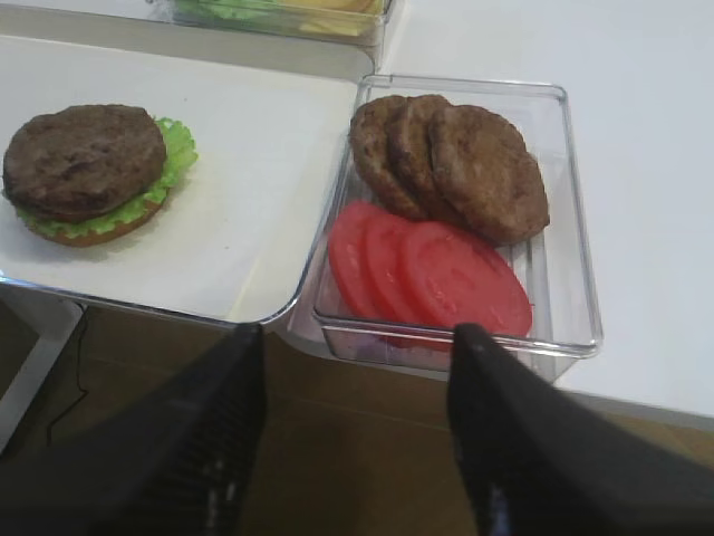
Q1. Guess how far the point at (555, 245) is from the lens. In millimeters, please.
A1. About 334 mm.

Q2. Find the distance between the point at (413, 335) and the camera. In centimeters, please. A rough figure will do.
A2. About 25 cm.

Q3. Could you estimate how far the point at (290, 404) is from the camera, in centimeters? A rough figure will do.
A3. About 115 cm.

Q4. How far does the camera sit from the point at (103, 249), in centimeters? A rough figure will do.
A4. About 33 cm.

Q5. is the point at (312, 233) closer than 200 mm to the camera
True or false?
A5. False.

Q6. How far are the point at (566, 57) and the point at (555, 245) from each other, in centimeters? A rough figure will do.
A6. About 20 cm.

